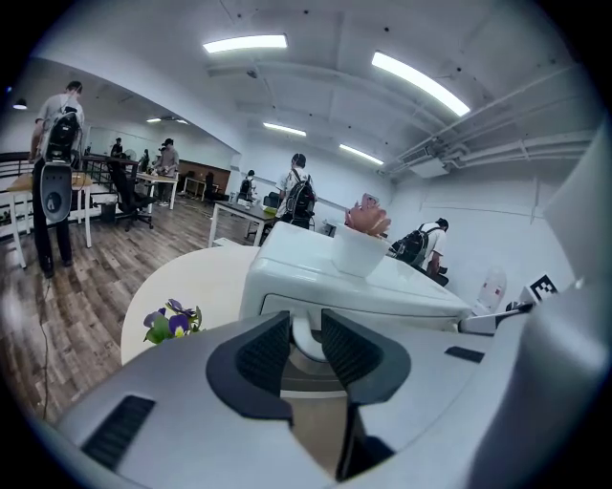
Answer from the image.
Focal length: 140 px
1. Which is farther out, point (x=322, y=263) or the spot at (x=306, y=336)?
point (x=322, y=263)
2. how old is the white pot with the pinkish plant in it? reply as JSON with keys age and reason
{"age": null, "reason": "can't tell the pot's age from a photo"}
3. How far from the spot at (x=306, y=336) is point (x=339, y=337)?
3.5 centimetres
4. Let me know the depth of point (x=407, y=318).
13.8 centimetres
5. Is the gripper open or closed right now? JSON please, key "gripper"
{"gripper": "open"}
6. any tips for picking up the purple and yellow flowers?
Grip gently, don't crush the petals.
